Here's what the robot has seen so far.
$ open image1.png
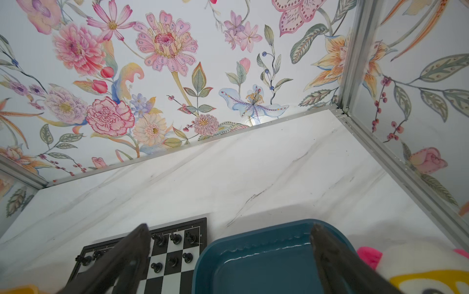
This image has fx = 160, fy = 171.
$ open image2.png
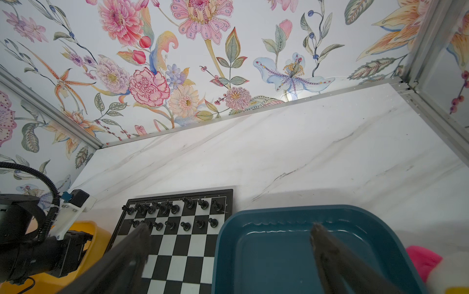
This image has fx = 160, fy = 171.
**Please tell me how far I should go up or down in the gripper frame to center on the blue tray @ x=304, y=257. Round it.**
Down 19 cm

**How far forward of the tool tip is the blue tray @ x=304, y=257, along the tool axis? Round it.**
Around 10 cm

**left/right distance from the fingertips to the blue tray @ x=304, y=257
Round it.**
Right 13 cm

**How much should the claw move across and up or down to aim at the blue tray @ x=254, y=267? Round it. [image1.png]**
Right 5 cm; down 24 cm

